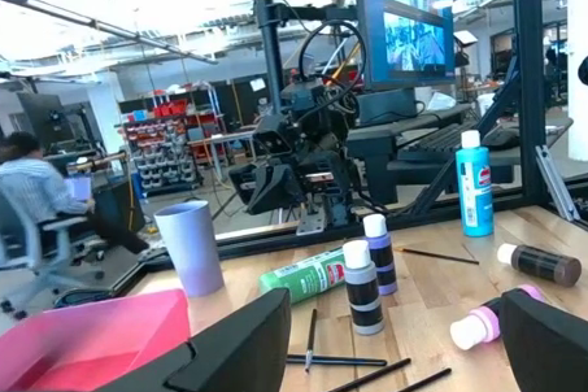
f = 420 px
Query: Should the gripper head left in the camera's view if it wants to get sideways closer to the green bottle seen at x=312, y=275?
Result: Yes
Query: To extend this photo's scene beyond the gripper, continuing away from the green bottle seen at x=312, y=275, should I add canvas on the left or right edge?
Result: Right
